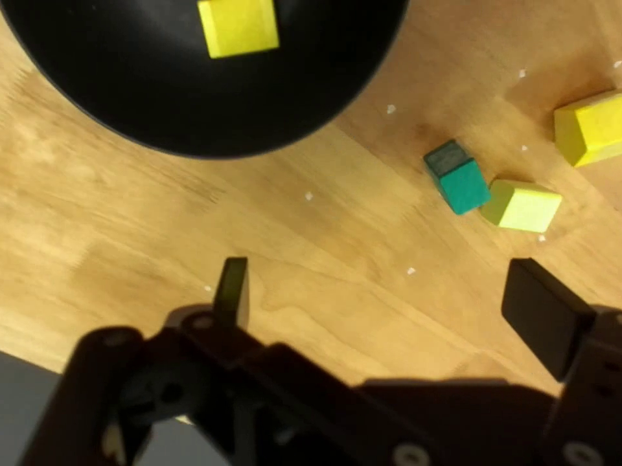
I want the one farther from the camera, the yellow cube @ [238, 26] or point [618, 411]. yellow cube @ [238, 26]
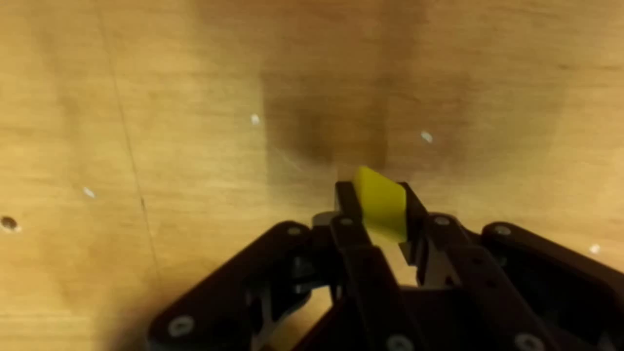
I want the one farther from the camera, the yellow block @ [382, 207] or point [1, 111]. point [1, 111]
